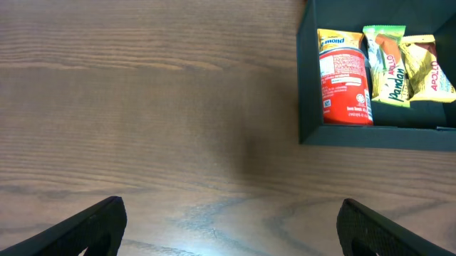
- end effector approach offset of the box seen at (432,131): 5.2 inches
- the yellow snack packet seen at (432,88) fingertip range: 13.0 inches
- the box side relative to gripper (left/right): right
